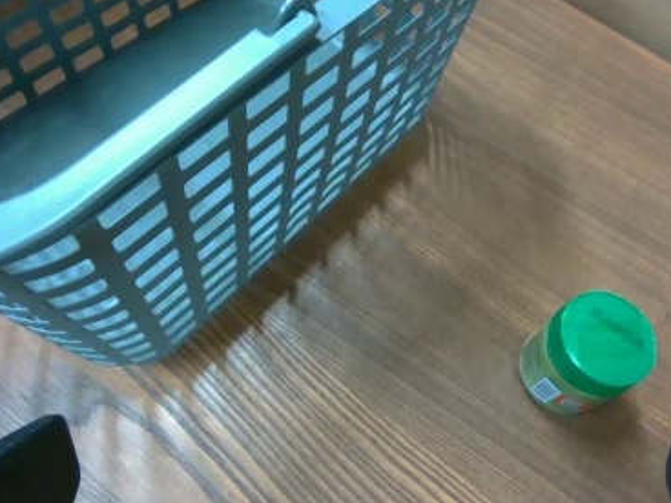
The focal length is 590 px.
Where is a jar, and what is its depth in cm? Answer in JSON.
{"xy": [589, 354], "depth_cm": 37.5}
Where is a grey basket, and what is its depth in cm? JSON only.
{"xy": [104, 88], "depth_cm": 50.6}
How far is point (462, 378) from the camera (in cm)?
44.4
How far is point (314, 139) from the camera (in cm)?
32.6
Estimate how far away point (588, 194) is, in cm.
54.3
